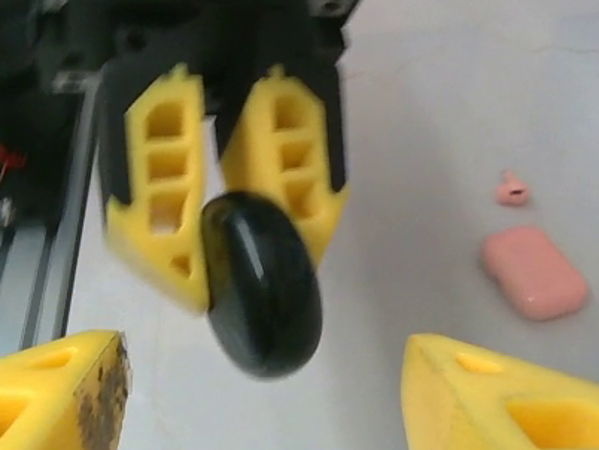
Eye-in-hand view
The z-distance from the camera to the pink case @ column 546, row 288 is 13 inches.
Relative to my fingers, the pink case @ column 546, row 288 is on my right.
